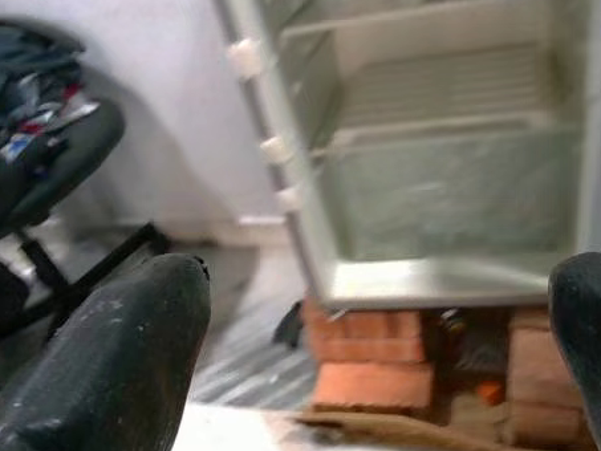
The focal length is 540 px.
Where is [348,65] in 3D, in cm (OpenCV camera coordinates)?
(8.6, -28.0, 95.4)

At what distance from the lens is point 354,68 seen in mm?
970

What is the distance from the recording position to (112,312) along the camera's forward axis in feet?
0.24

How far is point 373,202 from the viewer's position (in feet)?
2.75

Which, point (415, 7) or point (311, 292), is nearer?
point (415, 7)

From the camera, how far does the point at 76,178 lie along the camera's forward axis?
1.02 meters

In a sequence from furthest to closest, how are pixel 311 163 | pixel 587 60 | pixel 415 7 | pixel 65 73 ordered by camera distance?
pixel 65 73
pixel 311 163
pixel 415 7
pixel 587 60

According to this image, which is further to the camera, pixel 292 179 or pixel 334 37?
pixel 334 37

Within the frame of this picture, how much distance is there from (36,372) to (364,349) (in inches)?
35.26

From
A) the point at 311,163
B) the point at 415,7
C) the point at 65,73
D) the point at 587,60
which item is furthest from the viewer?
the point at 65,73

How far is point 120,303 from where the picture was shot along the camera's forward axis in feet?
0.25

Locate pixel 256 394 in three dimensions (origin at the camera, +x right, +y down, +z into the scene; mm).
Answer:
(-83, 327, 1032)

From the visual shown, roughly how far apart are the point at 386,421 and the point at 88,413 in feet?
2.83

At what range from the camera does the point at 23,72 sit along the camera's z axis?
1.06m

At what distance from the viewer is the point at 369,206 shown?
0.84 metres

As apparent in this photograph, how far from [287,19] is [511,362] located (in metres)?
0.57

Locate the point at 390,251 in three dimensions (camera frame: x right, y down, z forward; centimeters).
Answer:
(15.0, 4.3, 87.7)

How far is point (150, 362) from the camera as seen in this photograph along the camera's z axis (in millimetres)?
72

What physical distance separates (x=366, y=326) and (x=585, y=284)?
82.9cm

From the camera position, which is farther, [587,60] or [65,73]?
[65,73]

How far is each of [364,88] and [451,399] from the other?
552 mm

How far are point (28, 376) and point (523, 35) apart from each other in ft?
3.11

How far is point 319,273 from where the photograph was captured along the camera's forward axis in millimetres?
843
